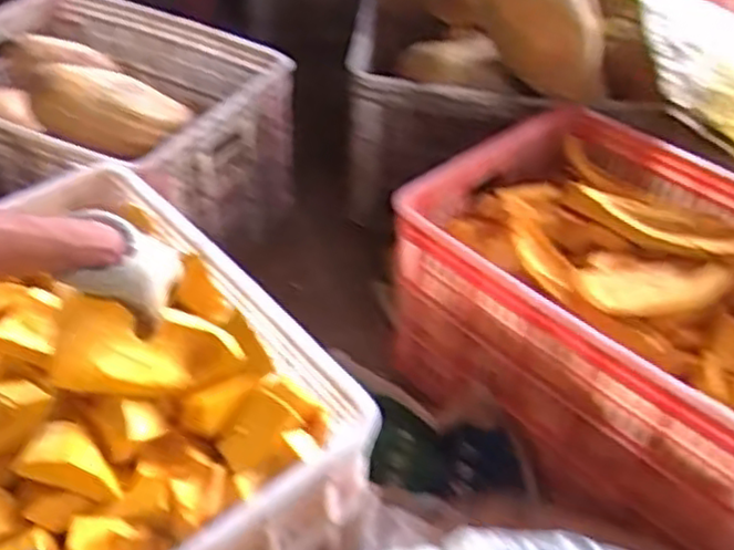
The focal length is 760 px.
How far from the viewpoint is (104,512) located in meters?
0.646

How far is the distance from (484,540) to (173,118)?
3.118ft

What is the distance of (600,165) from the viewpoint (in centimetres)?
105.0

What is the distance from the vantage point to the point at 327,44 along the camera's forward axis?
1739 millimetres

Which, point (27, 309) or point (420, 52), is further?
point (420, 52)

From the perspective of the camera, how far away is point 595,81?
104.2 centimetres

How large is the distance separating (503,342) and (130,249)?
0.460 meters

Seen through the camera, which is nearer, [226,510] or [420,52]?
[226,510]

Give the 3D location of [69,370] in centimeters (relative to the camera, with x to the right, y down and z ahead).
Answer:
(-26.4, 8.4, 65.8)

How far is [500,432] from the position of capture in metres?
0.934

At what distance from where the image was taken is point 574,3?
37.64 inches

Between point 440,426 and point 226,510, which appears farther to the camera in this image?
point 440,426

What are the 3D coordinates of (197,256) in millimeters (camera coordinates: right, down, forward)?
(-188, -20, 829)

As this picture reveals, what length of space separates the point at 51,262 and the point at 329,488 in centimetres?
30.4

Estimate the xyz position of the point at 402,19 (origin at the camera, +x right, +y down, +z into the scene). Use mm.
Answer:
(54, -413, 1240)

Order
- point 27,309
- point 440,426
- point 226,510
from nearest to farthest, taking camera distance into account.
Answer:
point 226,510 → point 27,309 → point 440,426

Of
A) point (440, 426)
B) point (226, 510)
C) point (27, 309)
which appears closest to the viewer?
point (226, 510)

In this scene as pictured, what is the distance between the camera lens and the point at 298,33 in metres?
1.790

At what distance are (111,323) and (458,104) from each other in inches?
24.78

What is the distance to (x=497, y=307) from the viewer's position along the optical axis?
2.788 feet

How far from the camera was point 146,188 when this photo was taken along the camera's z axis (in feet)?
2.950

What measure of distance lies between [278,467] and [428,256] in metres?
0.352

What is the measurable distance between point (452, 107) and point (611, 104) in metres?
0.219
